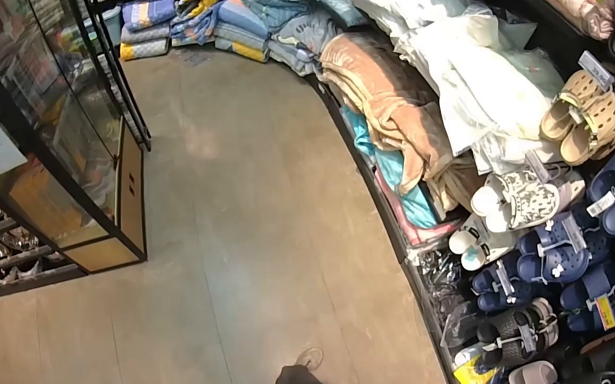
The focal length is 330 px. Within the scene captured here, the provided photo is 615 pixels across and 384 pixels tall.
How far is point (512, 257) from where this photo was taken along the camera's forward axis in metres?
1.13

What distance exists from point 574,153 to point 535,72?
13.23 inches

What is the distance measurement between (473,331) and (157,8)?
3424 mm

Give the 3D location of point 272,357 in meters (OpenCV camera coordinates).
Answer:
(-0.174, 0.812, 1.450)

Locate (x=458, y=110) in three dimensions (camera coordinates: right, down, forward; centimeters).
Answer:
(46.6, -26.2, 91.6)

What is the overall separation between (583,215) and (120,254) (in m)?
2.00

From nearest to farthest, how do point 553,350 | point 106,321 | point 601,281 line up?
point 601,281, point 553,350, point 106,321

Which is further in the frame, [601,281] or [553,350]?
[553,350]

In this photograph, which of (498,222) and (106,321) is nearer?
(498,222)

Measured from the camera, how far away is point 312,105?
2.34m

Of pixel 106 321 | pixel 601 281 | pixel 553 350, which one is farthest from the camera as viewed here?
pixel 106 321

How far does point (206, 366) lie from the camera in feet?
4.50

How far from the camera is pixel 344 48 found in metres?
1.76

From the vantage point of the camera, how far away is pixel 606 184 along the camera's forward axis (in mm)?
613

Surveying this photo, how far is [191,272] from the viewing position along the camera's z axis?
163.8 centimetres

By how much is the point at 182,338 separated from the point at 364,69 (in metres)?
1.68

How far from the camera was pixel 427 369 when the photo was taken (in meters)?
1.41

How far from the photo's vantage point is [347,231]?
180.6 centimetres

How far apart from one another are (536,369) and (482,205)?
0.70m

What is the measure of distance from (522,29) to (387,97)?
76.2 centimetres

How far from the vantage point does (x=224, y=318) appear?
1530 millimetres

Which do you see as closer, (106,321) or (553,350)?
(553,350)

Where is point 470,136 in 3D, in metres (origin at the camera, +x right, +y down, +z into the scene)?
(0.505, -0.182, 0.914)
